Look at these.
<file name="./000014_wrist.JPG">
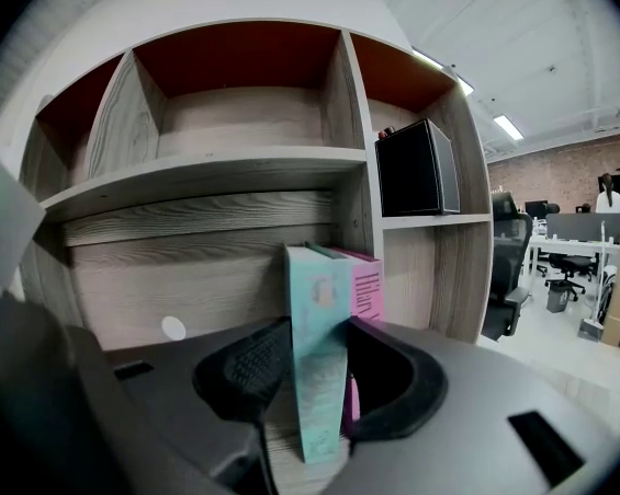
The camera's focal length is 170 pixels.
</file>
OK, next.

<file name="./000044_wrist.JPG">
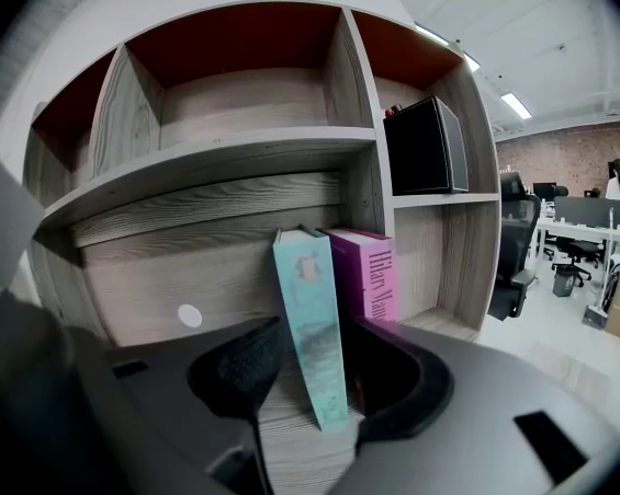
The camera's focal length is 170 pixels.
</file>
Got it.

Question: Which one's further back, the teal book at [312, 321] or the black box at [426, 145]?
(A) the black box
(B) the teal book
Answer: A

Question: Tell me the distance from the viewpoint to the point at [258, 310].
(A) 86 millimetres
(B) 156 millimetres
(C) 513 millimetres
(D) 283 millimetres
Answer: D

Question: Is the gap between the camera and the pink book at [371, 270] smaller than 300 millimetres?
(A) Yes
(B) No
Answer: A

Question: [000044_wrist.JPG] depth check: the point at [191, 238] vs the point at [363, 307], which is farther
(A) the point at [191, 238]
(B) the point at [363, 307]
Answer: A

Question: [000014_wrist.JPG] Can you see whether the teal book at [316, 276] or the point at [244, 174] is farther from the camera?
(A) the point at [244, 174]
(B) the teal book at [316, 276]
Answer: A

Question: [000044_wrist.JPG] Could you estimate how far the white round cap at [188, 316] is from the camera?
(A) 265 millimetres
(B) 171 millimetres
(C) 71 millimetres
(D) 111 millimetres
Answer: A

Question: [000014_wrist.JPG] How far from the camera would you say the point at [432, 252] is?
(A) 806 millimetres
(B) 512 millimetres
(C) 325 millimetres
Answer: C

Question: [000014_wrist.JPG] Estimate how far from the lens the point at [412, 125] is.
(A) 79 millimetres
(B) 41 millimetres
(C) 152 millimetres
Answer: C

